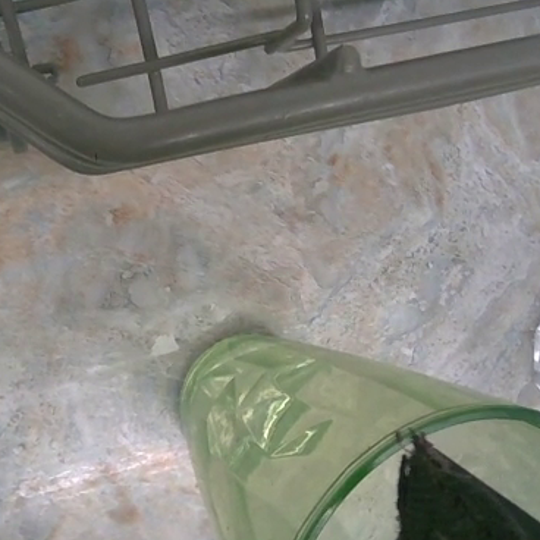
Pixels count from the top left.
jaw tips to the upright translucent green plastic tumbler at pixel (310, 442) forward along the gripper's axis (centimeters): 2.4
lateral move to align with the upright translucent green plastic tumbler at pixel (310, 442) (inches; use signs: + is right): +1.0
